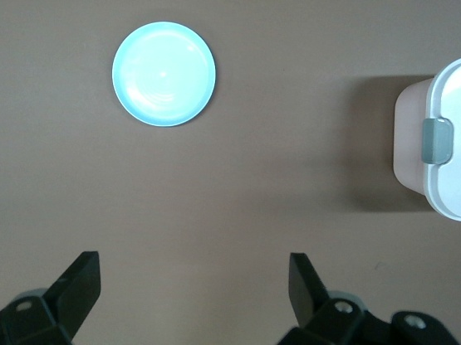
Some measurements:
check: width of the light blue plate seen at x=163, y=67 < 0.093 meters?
nope

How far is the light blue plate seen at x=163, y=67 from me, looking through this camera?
Approximately 59.0 centimeters.

